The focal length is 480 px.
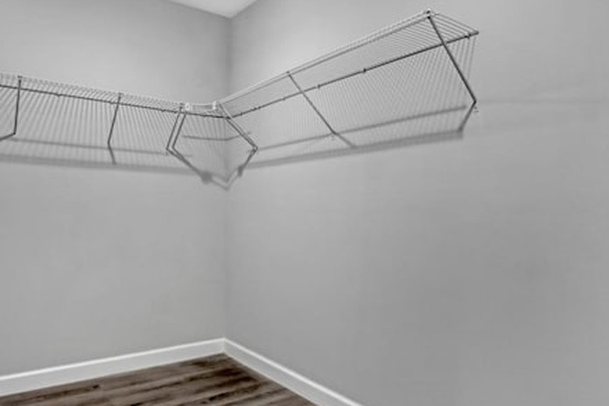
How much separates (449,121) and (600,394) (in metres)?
1.05

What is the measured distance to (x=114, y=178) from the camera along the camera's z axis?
3.05 meters

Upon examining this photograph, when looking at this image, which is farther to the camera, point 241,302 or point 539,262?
point 241,302

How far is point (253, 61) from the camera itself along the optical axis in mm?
3161

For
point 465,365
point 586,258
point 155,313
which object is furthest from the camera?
point 155,313

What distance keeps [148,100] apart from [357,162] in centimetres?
140

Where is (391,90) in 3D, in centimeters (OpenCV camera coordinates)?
(38, -50, 208)

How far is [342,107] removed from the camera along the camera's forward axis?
93.0 inches

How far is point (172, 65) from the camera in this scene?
3.26m

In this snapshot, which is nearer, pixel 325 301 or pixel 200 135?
pixel 325 301

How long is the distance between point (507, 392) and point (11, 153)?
8.91 ft

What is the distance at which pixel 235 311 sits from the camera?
3.29 meters

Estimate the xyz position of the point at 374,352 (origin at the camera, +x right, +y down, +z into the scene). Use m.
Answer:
(0.32, 0.67, 2.14)

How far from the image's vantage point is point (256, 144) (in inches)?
122

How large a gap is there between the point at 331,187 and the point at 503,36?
110 centimetres

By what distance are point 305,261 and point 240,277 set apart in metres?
0.79

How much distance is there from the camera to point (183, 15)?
3.30 m

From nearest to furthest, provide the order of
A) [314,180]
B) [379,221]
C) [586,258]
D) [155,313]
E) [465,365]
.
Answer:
[586,258] → [465,365] → [379,221] → [314,180] → [155,313]

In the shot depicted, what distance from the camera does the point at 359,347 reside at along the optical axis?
2224mm

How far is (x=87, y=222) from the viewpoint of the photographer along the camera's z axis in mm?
2972

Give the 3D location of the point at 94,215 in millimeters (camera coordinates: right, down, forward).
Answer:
(-1227, 72, 2994)

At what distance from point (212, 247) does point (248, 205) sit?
1.47 ft
